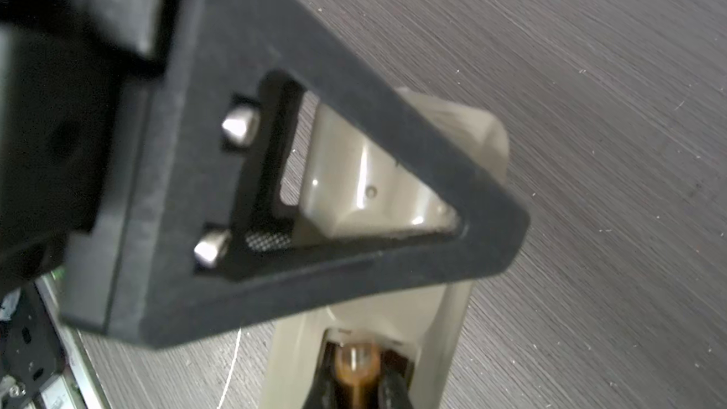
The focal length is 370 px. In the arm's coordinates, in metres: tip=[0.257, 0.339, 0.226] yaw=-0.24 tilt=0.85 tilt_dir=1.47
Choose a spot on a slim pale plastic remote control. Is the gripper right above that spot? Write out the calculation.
Slim pale plastic remote control: pixel (441, 344)
Where the gripper would land: (356, 387)
Gap right in the image ~ 0.022 m
Gap up in the image ~ 0.010 m
Image right, in the arm's axes = (cos(yaw), sin(yaw)) = (cos(-0.24), sin(-0.24)) = (0.971, -0.238)
Image up, in the arm's axes = (-sin(yaw), cos(yaw)) = (0.238, 0.971)
Move = gap right * image right + gap up * image up = 0.022 * (0.971, -0.238) + 0.010 * (0.238, 0.971) = (0.024, 0.004) m
Target = tip + move = (0.257, 0.339) + (0.024, 0.004) = (0.281, 0.343) m
Length of the move = sqrt(0.024**2 + 0.004**2) = 0.024 m
Lined up (within 0.02 m)? 0.024 >= 0.02, so no
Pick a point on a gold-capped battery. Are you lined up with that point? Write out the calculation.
Gold-capped battery: pixel (357, 364)
Where the gripper would land: (356, 387)
Gap right in the image ~ 0.001 m
Gap up in the image ~ 0.007 m
Image right, in the arm's axes = (cos(yaw), sin(yaw)) = (cos(-0.24), sin(-0.24)) = (0.971, -0.238)
Image up, in the arm's axes = (-sin(yaw), cos(yaw)) = (0.238, 0.971)
Move = gap right * image right + gap up * image up = 0.001 * (0.971, -0.238) + 0.007 * (0.238, 0.971) = (0.003, 0.007) m
Target = tip + move = (0.257, 0.339) + (0.003, 0.007) = (0.260, 0.346) m
Length of the move = sqrt(0.003**2 + 0.007**2) = 0.008 m
Lined up (within 0.02 m)? 0.008 < 0.02, so yes
